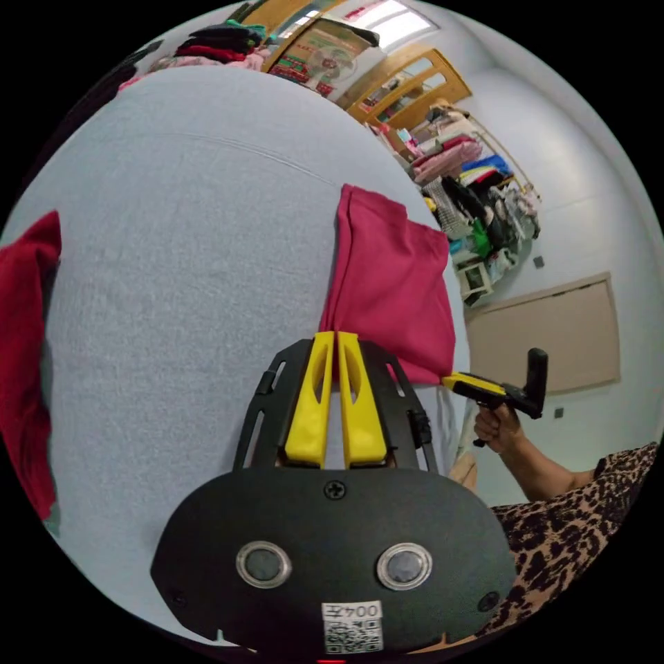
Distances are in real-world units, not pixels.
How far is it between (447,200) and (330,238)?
1377 millimetres

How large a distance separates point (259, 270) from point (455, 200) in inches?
59.58

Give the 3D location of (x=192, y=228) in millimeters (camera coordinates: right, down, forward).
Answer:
(-113, -86, 117)

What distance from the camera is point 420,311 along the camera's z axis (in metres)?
0.27

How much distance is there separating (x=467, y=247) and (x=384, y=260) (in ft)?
5.08

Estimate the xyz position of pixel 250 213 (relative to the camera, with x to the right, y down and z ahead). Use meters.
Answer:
(-0.078, -0.114, 0.151)

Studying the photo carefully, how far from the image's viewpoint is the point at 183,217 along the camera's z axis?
0.11 meters

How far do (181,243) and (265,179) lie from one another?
12.2 cm

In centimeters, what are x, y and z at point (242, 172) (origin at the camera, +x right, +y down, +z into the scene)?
(-9.7, -17.2, 14.7)

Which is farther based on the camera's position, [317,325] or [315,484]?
[317,325]

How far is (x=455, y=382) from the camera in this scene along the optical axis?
27.1 centimetres

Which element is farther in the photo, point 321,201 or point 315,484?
point 321,201

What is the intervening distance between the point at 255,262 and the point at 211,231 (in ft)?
0.16

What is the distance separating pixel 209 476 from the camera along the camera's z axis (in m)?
0.10

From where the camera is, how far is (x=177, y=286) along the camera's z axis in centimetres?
10.8

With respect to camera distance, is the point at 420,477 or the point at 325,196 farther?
the point at 325,196

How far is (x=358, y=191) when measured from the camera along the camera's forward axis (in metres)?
0.24

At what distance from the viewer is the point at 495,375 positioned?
1489mm

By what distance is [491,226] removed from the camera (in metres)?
1.07

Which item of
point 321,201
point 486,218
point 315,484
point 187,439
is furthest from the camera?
point 486,218

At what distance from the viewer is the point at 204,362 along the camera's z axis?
4.51 inches

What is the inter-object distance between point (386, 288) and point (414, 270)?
3.70 inches

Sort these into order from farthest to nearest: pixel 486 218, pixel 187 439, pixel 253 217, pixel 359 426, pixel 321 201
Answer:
pixel 486 218
pixel 321 201
pixel 253 217
pixel 187 439
pixel 359 426
